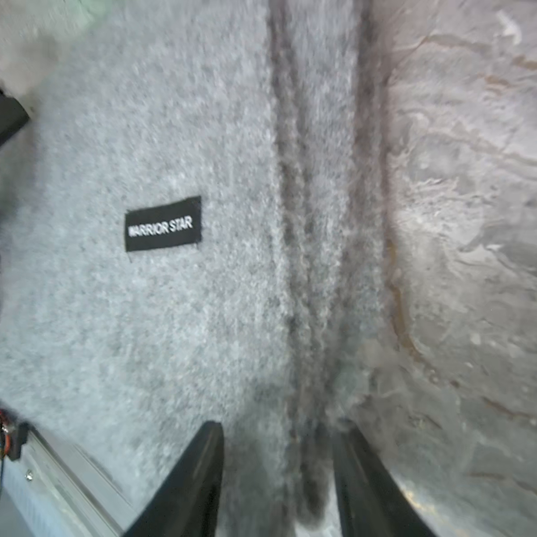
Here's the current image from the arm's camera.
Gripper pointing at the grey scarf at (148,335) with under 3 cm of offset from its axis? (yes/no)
No
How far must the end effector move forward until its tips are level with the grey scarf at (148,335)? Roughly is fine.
Around 4 cm forward.
